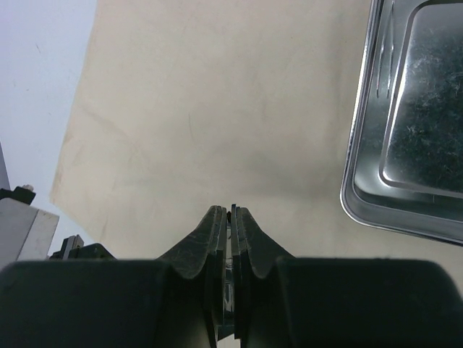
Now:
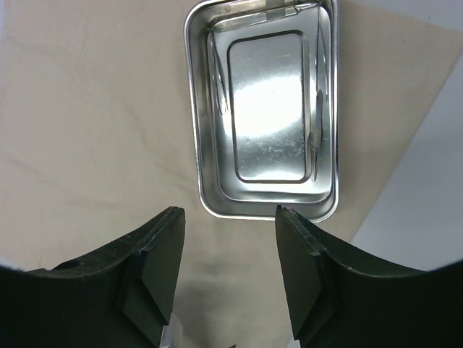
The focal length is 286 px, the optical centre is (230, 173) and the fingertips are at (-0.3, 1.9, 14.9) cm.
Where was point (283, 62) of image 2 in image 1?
out of view
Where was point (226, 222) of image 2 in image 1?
[351, 226]
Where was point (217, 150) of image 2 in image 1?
[361, 139]
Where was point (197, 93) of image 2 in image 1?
[369, 65]
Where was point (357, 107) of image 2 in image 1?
out of view
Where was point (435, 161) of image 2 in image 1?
out of view
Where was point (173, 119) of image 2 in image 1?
[308, 93]
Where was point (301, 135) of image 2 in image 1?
out of view
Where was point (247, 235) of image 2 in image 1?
[374, 246]
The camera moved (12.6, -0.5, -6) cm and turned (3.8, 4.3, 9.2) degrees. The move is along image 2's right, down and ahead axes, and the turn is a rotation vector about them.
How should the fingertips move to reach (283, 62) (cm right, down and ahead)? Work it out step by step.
Match in image 1: out of view, so can't triangulate
Depth ≈ 31.9 cm
Right of the camera ≈ 6.1 cm
Down from the camera ≈ -12.4 cm
From the fingertips = (right, down, depth) - fingertips = (6.1, -12.4, 31.9) - (-0.3, 1.9, 14.9) = (6.4, -14.3, 17.0) cm
Between the fingers? no
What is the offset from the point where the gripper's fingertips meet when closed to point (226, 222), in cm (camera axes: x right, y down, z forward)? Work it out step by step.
Match in image 1: (351, 226)
Lens distortion: small
Without the rotation = (351, 226) rotated by (-3.8, -4.3, -9.2) degrees = (336, 226)
Disparity in x = 336 - 226 = 110 px
Pixels from centre = 336 - 230 = 106 px
Depth = (focal length · move right - pixels from centre · move ahead) / disparity = (286 · 12.6 - 106 · (-6)) / 110 = (3603.6 - (-636)) / 110 = 4239.6 / 110 = 38.5 cm
Right of the camera = (x - centre x) · depth / focal length = (226 - 230) · 38.5 / 286 = -0.5 cm
Down from the camera = (y - centre y) · depth / focal length = (222 - 173) · 38.5 / 286 = 6.6 cm
From the fingertips = (right, down, depth) - fingertips = (-0.5, 6.6, 38.5) - (-0.3, 1.9, 14.9) = (-0.2, 4.7, 23.6) cm
Between the fingers? no
